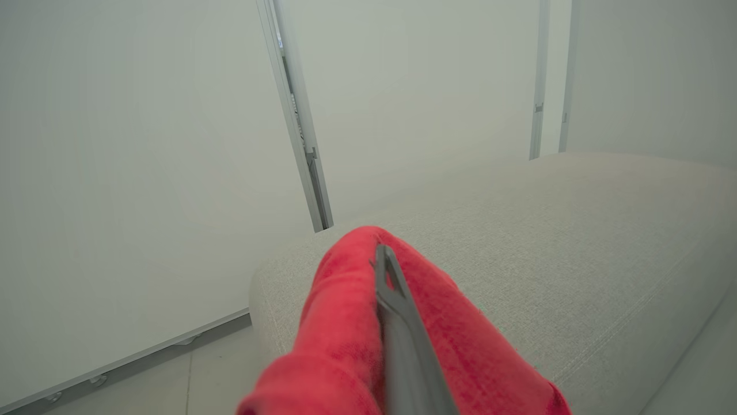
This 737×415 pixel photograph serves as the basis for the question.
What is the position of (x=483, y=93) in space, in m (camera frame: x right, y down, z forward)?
(0.453, -0.434, 1.084)

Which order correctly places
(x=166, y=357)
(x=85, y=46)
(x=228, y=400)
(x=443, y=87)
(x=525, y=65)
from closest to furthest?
1. (x=85, y=46)
2. (x=228, y=400)
3. (x=166, y=357)
4. (x=443, y=87)
5. (x=525, y=65)

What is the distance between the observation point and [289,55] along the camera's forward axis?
29.49 inches

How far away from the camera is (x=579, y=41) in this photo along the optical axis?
101.2cm

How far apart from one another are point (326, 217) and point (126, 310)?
0.574m

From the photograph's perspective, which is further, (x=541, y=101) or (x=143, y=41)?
(x=541, y=101)

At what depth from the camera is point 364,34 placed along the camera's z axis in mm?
818

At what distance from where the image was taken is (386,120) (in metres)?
0.929

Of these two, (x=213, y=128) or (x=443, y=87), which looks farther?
(x=443, y=87)

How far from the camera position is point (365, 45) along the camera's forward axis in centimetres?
82.9

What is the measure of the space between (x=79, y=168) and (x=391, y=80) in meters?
0.824

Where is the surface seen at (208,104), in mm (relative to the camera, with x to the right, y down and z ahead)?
(-383, -247, 682)

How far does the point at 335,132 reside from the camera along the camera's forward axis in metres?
0.865

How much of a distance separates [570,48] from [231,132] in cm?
123.6

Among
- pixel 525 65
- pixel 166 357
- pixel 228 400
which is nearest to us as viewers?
pixel 228 400

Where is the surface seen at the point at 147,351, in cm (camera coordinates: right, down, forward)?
(-59.5, 39.5, 75.2)

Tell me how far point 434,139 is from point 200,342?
1.015 m

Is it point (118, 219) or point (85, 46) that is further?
point (118, 219)

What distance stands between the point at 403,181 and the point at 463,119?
0.339 metres

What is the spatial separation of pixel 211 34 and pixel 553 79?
4.025 ft

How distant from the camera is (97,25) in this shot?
542 millimetres

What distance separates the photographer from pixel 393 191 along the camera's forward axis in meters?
1.025

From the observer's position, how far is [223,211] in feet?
2.505
